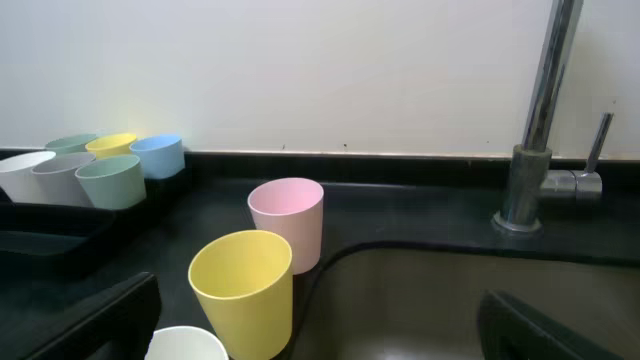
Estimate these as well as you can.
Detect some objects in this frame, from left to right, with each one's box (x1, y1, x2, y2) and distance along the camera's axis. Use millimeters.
- black tray: [0, 169, 191, 277]; 446 mm
- white cup: [0, 151, 56, 204]; 444 mm
- gray cup: [31, 152, 96, 207]; 423 mm
- gray cup: [45, 134, 97, 155]; 556 mm
- gray cup: [75, 155, 146, 210]; 409 mm
- yellow cup: [85, 133, 136, 159]; 531 mm
- blue cup: [130, 135, 185, 179]; 485 mm
- yellow cup: [188, 230, 293, 360]; 278 mm
- pink cup: [248, 178, 324, 274]; 356 mm
- sink: [289, 248, 640, 360]; 309 mm
- metal faucet: [493, 0, 583, 233]; 339 mm

